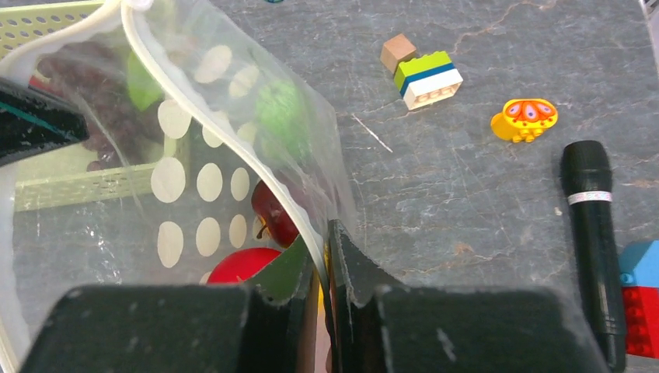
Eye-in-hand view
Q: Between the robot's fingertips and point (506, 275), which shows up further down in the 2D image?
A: Point (506, 275).
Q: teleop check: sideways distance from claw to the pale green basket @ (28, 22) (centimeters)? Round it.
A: 33 cm to the left.
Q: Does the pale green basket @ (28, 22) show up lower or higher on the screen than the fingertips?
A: Higher.
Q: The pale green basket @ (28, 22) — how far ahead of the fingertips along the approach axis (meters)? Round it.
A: 0.29 m.
